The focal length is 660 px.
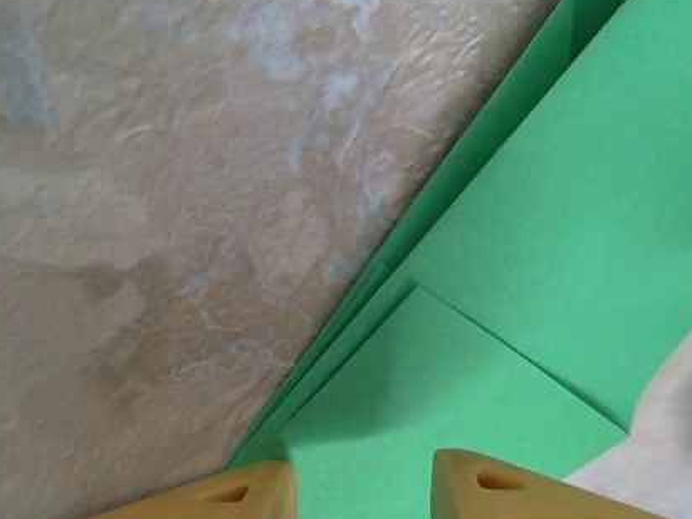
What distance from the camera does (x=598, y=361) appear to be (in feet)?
0.430

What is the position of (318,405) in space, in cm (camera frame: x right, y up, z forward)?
(-0.4, -2.0, 9.0)

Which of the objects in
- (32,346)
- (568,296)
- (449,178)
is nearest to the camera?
(32,346)

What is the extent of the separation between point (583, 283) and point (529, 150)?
0.034m

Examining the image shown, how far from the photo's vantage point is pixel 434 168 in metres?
0.086

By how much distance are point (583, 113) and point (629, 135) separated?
1.4cm

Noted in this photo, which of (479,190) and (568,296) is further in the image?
(568,296)

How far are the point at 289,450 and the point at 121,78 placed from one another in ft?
0.181

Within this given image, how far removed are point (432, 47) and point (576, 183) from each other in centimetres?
3.8

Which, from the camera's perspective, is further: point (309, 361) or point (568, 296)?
point (568, 296)

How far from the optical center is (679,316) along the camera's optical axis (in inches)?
5.66

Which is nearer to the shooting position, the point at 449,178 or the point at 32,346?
the point at 32,346

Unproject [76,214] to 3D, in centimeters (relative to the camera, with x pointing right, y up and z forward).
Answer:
(-2.5, 0.4, 6.1)

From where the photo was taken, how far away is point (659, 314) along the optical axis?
13.8 centimetres

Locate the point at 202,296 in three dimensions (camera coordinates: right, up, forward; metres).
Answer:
(-0.016, -0.004, 0.073)

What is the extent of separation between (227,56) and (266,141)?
0.40 inches

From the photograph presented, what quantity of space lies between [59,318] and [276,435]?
0.035 metres

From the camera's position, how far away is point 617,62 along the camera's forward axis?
0.310 feet

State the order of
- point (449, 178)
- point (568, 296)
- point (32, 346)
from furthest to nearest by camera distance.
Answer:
point (568, 296) → point (449, 178) → point (32, 346)

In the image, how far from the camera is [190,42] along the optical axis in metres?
0.061

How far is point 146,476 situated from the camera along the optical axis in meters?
0.079

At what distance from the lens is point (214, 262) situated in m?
0.072

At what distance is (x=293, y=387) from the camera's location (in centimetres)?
8.7
